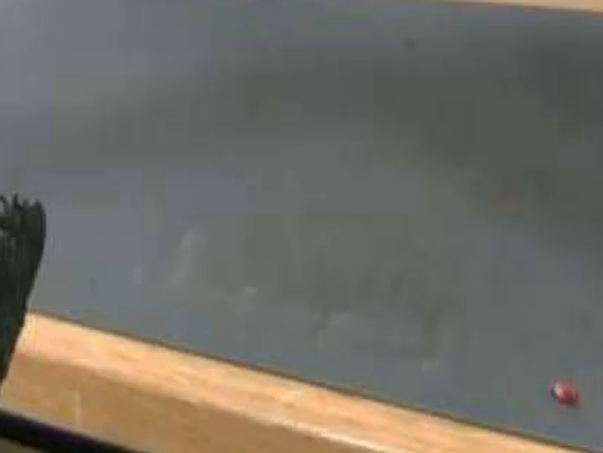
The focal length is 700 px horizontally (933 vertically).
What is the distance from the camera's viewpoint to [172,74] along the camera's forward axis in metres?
0.46

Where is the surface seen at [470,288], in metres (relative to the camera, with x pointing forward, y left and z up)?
(0.284, -0.068, -0.018)

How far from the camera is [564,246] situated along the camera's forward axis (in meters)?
0.30

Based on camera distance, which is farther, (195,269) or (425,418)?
(195,269)

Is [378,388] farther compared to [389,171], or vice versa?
[389,171]

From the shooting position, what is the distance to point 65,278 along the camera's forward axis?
293mm

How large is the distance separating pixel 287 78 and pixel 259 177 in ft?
0.36

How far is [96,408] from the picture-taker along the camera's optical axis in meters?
0.26

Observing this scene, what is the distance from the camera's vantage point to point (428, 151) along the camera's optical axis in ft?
1.21

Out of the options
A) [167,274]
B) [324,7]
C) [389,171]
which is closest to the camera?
[167,274]

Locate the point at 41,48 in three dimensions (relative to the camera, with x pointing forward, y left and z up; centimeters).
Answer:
(50.5, 18.8, 9.7)

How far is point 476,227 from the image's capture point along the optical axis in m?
0.32

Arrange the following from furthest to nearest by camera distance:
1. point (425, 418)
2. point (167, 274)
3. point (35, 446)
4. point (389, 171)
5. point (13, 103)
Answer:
point (35, 446)
point (13, 103)
point (389, 171)
point (167, 274)
point (425, 418)

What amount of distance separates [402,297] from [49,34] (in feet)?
1.19

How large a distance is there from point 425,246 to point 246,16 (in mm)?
292

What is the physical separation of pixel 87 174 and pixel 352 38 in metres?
0.22

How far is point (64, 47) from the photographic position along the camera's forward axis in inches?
19.85

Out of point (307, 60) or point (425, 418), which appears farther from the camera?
point (307, 60)

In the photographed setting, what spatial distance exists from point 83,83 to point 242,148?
0.458 feet

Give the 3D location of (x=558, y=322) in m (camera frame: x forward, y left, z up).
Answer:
(0.269, -0.097, -0.027)

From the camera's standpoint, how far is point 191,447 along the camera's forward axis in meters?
0.25

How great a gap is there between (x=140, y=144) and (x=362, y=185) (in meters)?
0.12

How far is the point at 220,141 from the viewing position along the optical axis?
382mm
